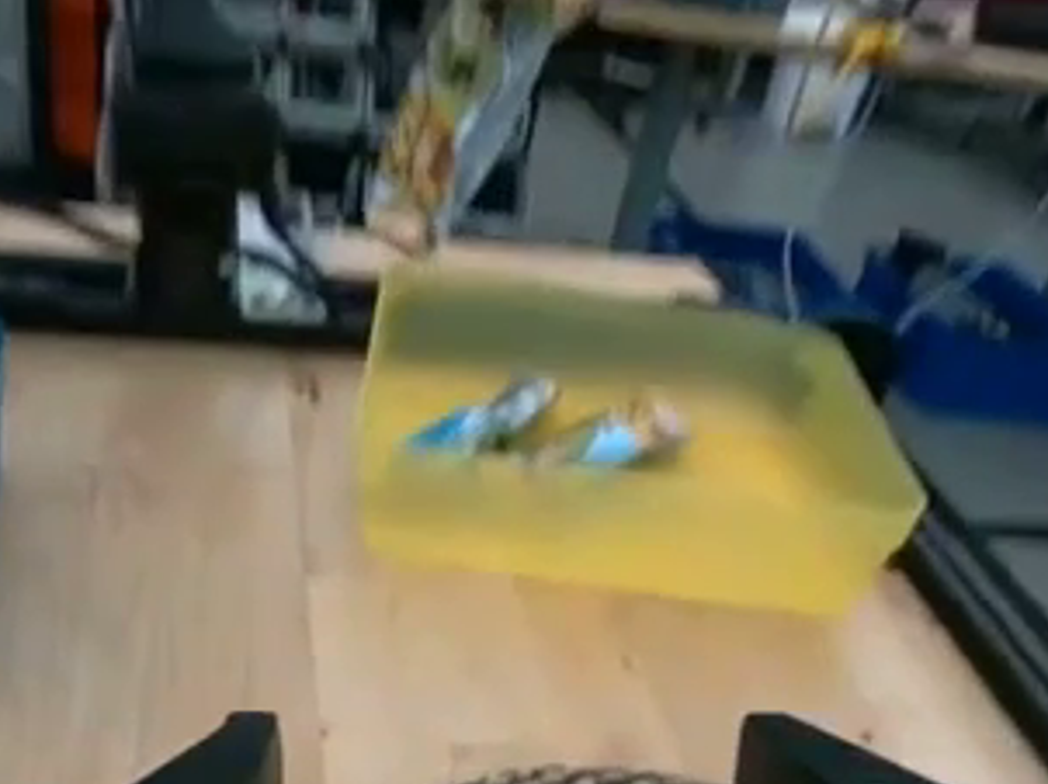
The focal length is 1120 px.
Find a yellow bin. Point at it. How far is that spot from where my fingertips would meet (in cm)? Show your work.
Where the fingertips would meet: pixel (513, 753), depth ≈ 10.9 cm
Yellow bin: pixel (765, 522), depth ≈ 48.2 cm
Forward = object depth - fingertip depth = 48.2 - 10.9 = 37.3 cm
Right of the fingertips ≈ 14.5 cm
Down from the fingertips ≈ -3.6 cm
Straight-line distance = √(forward² + right² + down²) = √(37.3² + 14.5² + (-3.6)²) = 40.2 cm
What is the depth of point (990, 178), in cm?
382.3
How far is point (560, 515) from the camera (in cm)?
48.8
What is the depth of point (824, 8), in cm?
223.8
